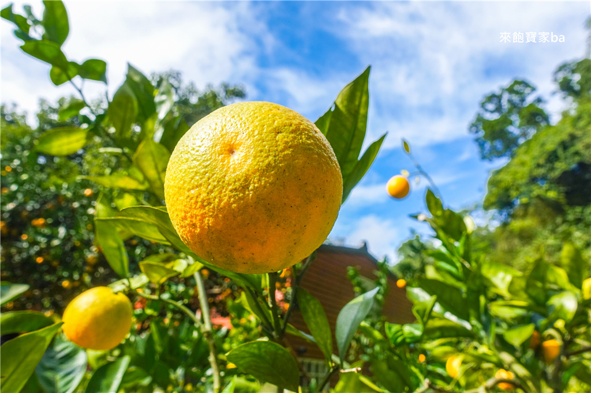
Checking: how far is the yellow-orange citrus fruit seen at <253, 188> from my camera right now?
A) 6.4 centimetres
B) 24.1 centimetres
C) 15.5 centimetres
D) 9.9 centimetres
C)
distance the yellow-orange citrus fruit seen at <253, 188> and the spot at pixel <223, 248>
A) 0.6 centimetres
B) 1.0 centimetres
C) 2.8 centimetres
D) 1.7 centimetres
C)
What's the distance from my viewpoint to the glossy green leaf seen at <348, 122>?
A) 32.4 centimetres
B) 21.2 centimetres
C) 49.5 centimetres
B)
